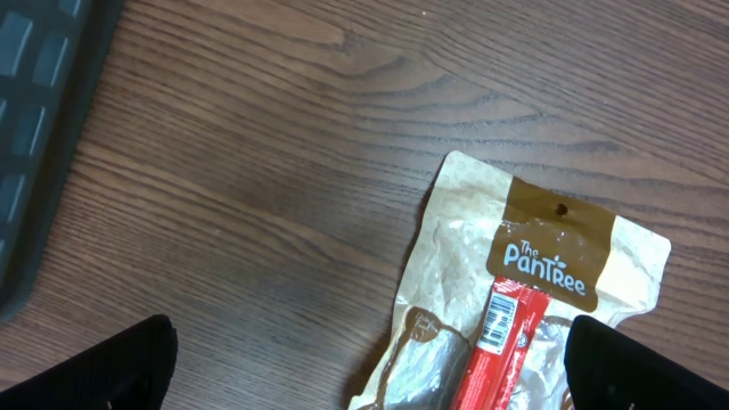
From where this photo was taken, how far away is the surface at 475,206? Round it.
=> ~22 centimeters
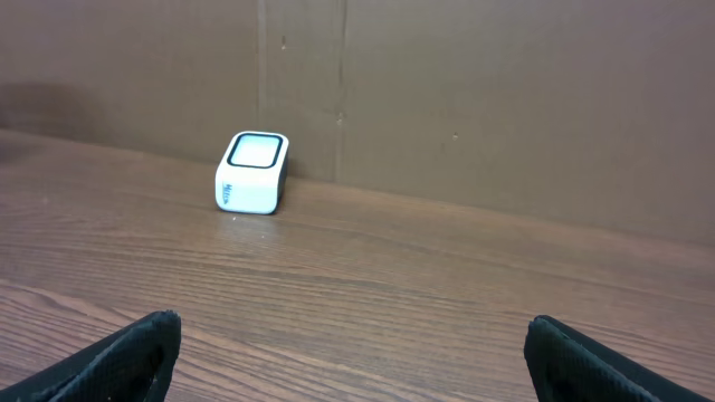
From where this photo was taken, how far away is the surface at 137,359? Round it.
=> ~8 centimeters
